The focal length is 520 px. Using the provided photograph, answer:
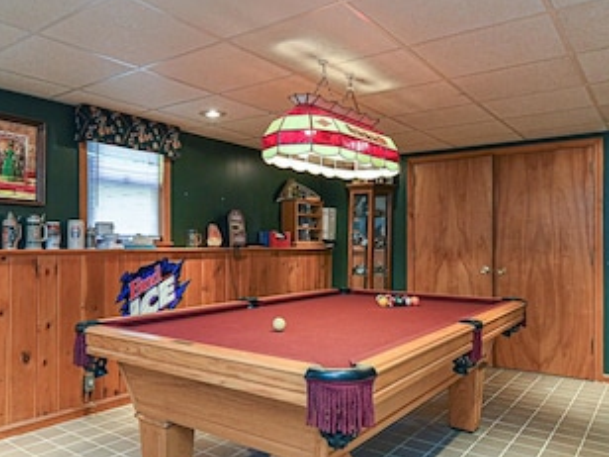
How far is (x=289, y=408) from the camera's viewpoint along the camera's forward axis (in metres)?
2.00

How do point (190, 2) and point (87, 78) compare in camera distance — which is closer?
point (190, 2)

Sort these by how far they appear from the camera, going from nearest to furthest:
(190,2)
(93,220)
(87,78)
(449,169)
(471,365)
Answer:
(190,2) < (471,365) < (87,78) < (93,220) < (449,169)

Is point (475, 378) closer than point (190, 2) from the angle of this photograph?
No

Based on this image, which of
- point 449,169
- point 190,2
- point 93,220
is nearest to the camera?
point 190,2

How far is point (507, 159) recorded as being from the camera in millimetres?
6043

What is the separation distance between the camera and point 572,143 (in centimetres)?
568

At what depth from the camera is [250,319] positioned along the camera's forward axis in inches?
124

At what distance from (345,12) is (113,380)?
328cm

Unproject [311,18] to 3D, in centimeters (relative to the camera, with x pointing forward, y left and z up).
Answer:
(266, -1, 104)

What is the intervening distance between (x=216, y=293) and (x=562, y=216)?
361cm

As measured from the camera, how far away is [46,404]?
3.58m

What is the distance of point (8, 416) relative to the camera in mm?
3349

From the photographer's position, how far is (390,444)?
3.55 meters

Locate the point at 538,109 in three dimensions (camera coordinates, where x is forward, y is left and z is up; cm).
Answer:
(461, -187, 96)

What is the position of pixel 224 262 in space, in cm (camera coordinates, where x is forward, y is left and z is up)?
(511, 82, -34)

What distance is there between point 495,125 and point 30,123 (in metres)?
4.08

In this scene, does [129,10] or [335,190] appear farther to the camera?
[335,190]

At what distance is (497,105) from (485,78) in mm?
808

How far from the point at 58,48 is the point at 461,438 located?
362cm

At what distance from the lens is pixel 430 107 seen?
4454mm

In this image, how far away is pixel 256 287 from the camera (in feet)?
18.3

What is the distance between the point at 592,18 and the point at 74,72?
2.97 meters
